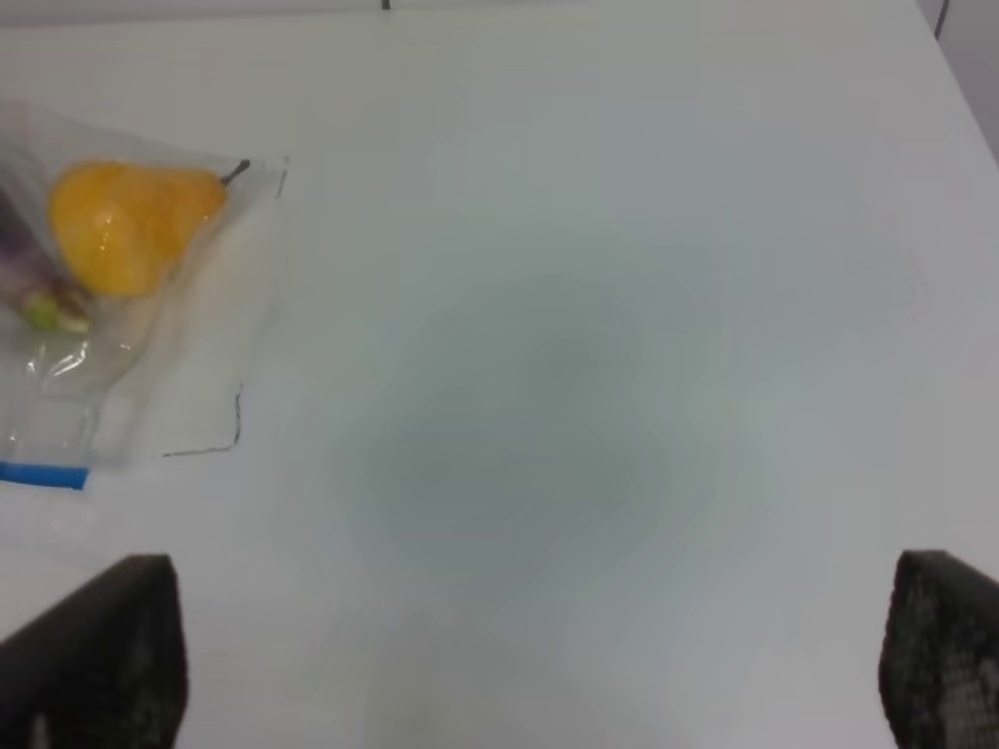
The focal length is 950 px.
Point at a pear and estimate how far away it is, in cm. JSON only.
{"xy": [125, 227], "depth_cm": 50.8}
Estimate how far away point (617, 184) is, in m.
0.577
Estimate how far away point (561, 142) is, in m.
0.606
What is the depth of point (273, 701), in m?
0.382
